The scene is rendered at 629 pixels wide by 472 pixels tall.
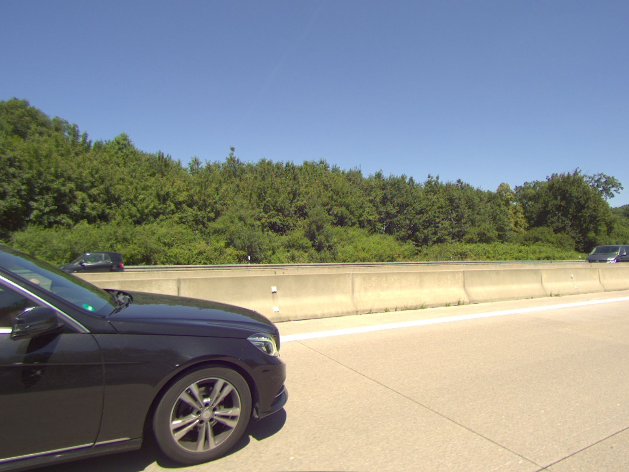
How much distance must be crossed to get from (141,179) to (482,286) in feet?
99.9

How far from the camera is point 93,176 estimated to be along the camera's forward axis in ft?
102

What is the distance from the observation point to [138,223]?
31380mm

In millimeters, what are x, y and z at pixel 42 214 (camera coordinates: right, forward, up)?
(-19373, 27908, 1473)

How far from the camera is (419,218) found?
65733 millimetres

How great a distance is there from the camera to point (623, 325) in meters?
7.13

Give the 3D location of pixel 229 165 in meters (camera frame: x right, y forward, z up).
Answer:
(-11.43, 52.43, 9.18)

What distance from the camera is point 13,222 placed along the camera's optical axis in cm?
2783

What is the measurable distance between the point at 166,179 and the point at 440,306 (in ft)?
110

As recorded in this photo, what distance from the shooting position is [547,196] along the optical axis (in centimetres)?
7317

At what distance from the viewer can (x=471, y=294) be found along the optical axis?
9896mm

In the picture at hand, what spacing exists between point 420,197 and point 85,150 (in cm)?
5138

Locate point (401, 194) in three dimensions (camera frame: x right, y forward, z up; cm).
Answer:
(1490, 6579, 676)

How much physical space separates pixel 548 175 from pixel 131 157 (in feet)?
239

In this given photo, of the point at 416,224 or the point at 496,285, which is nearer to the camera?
the point at 496,285

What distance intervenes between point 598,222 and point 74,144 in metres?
80.7

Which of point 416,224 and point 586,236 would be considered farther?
point 586,236

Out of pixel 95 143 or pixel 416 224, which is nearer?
pixel 95 143

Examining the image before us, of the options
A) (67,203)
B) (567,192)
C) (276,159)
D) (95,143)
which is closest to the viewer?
(67,203)

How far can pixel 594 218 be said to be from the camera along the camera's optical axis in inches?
2744

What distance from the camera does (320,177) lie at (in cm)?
5301

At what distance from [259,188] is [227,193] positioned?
141 inches

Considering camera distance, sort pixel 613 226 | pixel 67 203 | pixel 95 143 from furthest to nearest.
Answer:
pixel 613 226 → pixel 95 143 → pixel 67 203
